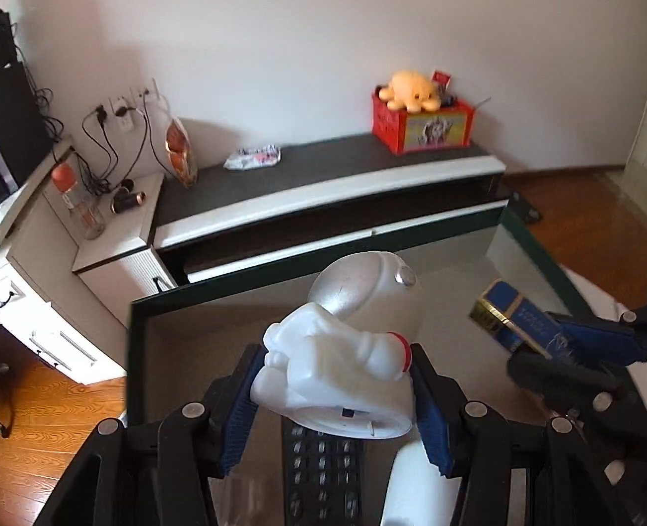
What's nearer the camera in this picture, the open green-rimmed box @ (138, 342) or the orange plush @ (410, 91)? Answer in a sentence.
It's the open green-rimmed box.
The blue box @ (513, 317) — depth? A rough figure will do. Answer in a sentence.
It's about 10 cm away.
Between the low black-and-white cabinet @ (319, 193) and the black remote @ (324, 491), how far is it? A rough figure will do. Answer in a sentence.
It's about 78 cm.
